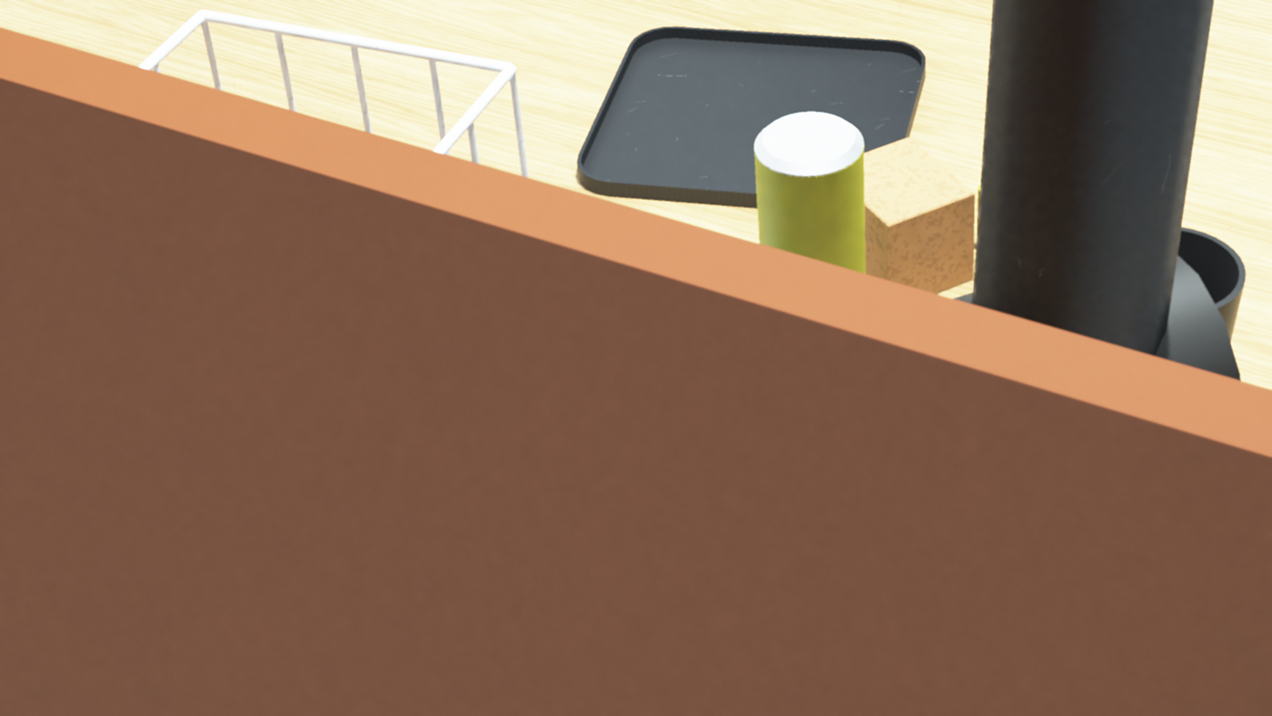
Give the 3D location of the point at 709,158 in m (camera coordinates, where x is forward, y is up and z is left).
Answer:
(1.346, 0.116, -0.043)

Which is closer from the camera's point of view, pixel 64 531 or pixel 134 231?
pixel 134 231

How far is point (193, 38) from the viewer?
1.50 m

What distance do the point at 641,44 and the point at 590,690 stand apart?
2.849ft

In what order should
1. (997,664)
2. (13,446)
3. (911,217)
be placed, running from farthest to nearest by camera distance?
(911,217)
(13,446)
(997,664)

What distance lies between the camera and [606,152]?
4.459ft

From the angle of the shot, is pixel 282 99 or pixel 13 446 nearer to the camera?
pixel 13 446

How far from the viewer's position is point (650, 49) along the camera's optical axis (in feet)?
4.75

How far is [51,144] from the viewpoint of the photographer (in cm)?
61.5

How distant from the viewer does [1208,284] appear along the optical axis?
1.08m

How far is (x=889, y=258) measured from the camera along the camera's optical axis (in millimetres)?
1203

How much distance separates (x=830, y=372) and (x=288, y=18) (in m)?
1.07

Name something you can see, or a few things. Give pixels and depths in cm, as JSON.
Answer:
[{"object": "tray", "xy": [725, 96], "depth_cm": 139.7}]

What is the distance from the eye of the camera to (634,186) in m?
1.32

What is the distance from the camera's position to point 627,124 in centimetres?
138.1

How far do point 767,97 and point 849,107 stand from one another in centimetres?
5.1

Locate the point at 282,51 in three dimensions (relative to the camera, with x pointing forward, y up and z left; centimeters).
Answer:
(121.4, 16.1, 18.6)

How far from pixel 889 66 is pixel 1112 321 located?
22.49 inches
